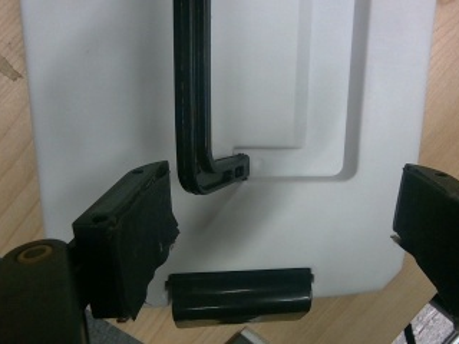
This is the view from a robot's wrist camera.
- What depth does the camera see the black clip at (mm)? Answer in a sentence.
- From the viewpoint of this photo, the black clip is 148 millimeters away.
- how big is the black clip lengthwise
(in mm) Answer in a sentence.
- The real-world length of the black clip comes to approximately 68 millimeters.
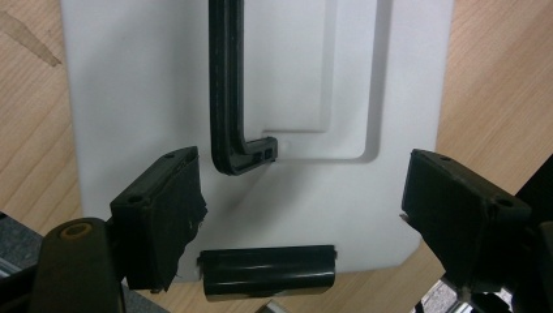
- What depth does the camera see the table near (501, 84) at (mm)? Answer in a sentence.
- From the viewpoint of this photo, the table is 174 millimeters away.
- how big is the black latch lengthwise
(in mm) Answer in a sentence.
- The real-world length of the black latch comes to approximately 67 millimeters.
